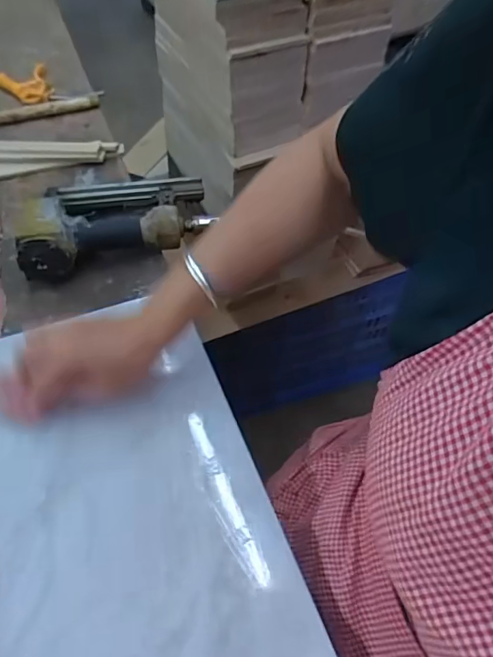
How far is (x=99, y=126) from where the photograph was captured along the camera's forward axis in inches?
30.03

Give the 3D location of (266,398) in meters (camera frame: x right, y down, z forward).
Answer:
(0.044, 0.182, 1.169)

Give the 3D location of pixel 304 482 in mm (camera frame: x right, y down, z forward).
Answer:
(56, 158, 467)

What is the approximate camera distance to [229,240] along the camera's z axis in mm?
387

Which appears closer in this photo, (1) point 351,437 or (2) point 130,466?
(2) point 130,466

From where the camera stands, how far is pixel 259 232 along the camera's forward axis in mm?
381

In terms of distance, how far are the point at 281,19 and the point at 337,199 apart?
301mm

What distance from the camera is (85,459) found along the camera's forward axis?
391 millimetres

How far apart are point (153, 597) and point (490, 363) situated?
296 mm

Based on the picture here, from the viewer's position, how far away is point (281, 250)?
0.391 m

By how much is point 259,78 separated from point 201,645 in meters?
0.595

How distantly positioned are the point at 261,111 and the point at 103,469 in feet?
1.597

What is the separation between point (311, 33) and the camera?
567 millimetres

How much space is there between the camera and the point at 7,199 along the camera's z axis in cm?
64.0

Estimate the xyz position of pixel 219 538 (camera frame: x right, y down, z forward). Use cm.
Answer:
(-2.4, 17.5, 36.9)

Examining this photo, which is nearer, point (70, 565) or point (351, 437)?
point (70, 565)

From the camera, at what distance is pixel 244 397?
44.35 inches

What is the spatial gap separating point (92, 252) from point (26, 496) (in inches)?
11.80

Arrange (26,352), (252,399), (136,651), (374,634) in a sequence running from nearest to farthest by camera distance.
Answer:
1. (136,651)
2. (374,634)
3. (26,352)
4. (252,399)

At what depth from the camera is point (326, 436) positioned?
0.514m

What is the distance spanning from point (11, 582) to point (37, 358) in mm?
188

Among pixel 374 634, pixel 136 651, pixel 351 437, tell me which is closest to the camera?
pixel 136 651
